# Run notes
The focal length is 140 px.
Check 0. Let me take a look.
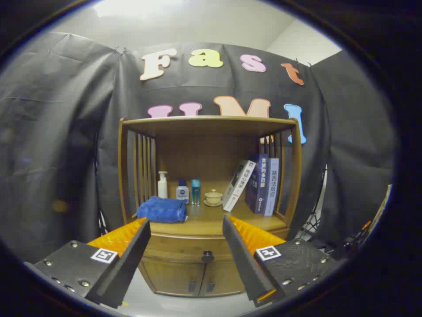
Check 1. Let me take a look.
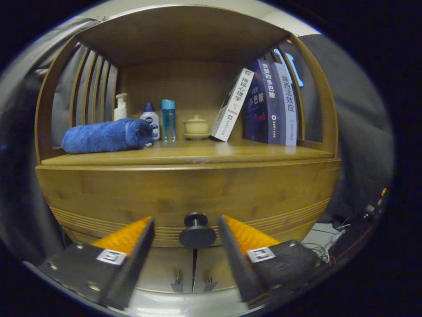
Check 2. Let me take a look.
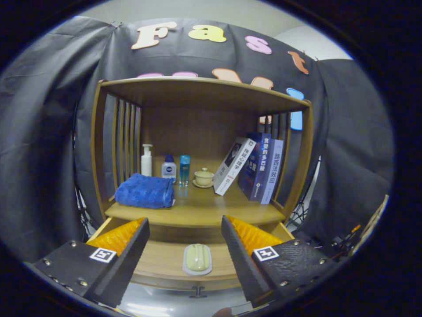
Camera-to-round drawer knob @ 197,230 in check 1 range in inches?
4.9 inches
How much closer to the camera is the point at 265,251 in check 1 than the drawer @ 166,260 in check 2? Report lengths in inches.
8.3 inches
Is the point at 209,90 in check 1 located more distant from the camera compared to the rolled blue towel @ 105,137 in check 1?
yes
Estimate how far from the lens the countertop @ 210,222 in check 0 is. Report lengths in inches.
18.0 inches
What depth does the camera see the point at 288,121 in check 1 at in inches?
11.4 inches
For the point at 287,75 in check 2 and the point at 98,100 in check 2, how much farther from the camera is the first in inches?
18.3 inches
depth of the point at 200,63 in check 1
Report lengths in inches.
17.6 inches
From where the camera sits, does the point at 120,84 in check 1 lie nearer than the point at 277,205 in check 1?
no
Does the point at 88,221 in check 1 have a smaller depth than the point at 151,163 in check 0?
yes
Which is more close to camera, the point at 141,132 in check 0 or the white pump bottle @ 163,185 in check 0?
the point at 141,132 in check 0
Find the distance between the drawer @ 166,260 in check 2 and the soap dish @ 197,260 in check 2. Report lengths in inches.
3.5 inches
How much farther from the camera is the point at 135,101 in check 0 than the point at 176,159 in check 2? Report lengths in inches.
4.2 inches
